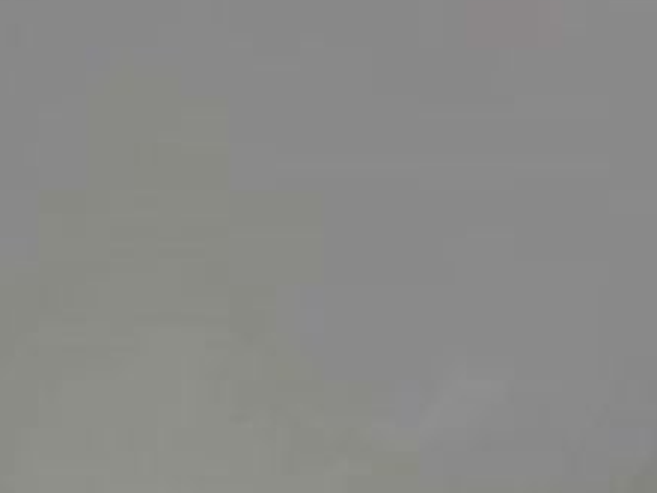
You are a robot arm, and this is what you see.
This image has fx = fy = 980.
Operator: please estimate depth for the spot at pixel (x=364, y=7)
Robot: Around 0.536 m.
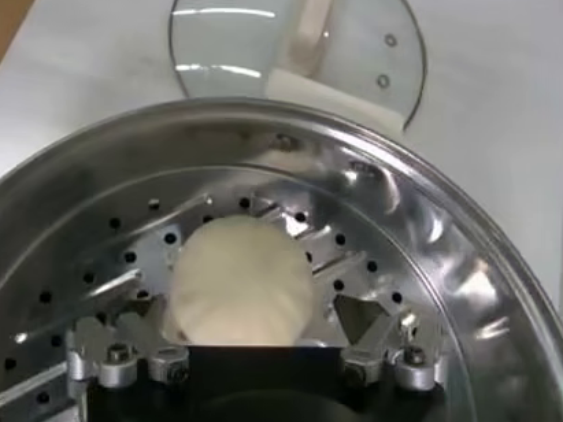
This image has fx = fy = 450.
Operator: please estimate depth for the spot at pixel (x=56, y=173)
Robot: Around 0.187 m.
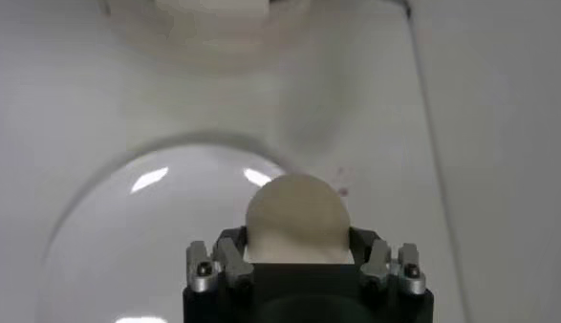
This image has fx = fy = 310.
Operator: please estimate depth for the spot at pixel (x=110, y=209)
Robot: Around 0.344 m.
